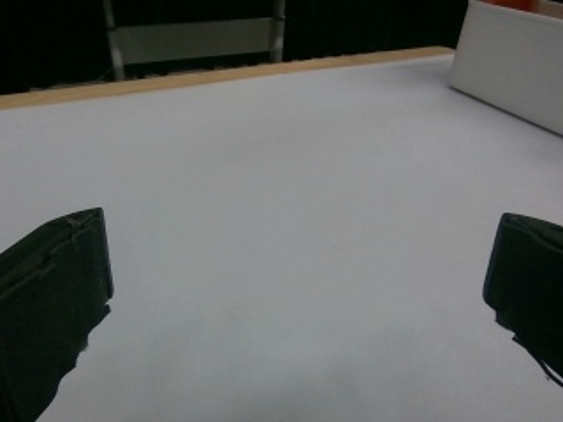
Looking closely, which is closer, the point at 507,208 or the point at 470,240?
the point at 470,240

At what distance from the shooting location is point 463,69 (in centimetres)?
44.6

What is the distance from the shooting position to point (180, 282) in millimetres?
200

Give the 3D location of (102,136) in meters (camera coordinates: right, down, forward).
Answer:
(-0.151, -0.063, 0.314)

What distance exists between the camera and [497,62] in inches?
16.21

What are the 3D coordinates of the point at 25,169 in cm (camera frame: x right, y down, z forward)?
(-18.6, -3.0, 26.7)

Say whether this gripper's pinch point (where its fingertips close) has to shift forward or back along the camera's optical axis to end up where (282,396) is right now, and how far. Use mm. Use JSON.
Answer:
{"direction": "forward", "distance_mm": 44}

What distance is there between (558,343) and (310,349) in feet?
0.381

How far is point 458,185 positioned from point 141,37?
1.625 metres

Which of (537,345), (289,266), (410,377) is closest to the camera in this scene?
(537,345)

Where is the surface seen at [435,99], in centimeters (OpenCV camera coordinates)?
(17.3, -12.6, 43.9)

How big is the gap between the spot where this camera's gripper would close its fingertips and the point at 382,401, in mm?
94

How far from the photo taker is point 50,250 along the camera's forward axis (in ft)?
0.216

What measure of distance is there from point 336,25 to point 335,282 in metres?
2.222

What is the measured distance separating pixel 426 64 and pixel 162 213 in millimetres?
457

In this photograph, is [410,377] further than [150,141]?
No

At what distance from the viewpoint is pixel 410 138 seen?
1.174ft

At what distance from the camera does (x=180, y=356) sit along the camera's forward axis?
16.7 centimetres

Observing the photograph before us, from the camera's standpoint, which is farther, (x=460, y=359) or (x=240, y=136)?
(x=240, y=136)

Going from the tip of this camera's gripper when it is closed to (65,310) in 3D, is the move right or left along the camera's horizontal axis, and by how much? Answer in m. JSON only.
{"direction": "left", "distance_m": 0.044}

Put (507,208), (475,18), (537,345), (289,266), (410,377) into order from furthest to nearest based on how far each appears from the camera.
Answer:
(475,18) → (507,208) → (289,266) → (410,377) → (537,345)

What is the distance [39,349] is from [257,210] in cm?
19.6

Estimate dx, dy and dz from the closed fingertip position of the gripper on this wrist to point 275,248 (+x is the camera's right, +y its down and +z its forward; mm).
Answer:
(-8, 15, 113)

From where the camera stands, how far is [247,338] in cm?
17.8

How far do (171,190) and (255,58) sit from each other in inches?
73.16

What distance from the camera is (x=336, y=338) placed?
183mm

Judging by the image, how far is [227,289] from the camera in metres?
0.200
